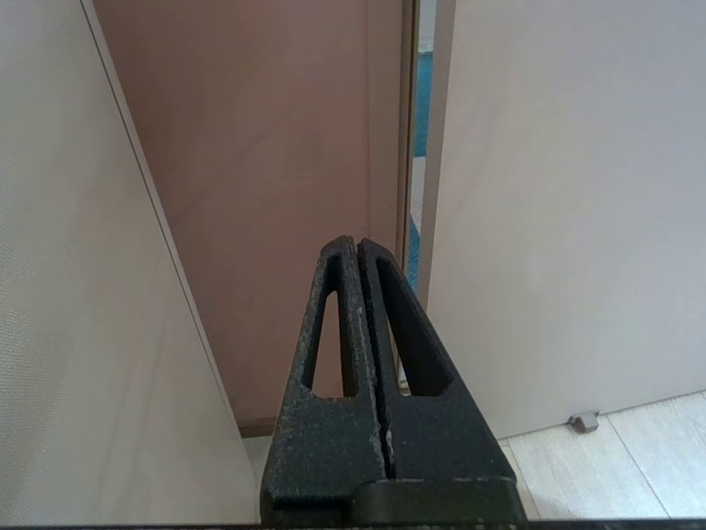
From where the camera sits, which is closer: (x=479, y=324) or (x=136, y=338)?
(x=136, y=338)

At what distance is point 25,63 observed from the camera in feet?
0.87

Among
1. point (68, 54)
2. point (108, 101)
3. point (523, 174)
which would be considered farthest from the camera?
point (523, 174)

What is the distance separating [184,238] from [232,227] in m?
0.07

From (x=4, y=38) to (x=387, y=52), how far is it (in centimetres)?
35.6

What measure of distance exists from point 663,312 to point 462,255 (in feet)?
1.20

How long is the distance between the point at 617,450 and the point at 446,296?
0.50 m

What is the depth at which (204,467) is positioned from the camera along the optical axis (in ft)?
1.77

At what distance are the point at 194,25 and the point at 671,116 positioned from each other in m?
0.48

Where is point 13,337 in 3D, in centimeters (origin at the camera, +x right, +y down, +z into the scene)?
(-17.0, 3.6, 22.8)

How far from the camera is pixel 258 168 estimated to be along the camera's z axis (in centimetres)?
57.4

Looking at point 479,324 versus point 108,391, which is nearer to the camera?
point 108,391

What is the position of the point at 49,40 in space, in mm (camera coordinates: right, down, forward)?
(-196, -145, 297)

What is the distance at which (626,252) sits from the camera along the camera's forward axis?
2.091 feet

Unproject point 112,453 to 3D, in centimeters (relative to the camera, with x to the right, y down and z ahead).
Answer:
(-16.5, 12.9, 31.7)

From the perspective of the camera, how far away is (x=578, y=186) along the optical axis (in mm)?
551

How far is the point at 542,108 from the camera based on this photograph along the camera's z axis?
479mm

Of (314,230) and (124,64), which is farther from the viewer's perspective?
(314,230)

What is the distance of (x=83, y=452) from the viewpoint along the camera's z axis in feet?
0.92

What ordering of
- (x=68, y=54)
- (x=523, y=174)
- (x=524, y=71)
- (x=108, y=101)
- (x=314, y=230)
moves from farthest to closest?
1. (x=314, y=230)
2. (x=523, y=174)
3. (x=524, y=71)
4. (x=108, y=101)
5. (x=68, y=54)

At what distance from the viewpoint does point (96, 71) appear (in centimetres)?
36.9

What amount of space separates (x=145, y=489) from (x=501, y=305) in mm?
482

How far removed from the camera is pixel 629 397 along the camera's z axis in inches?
35.77
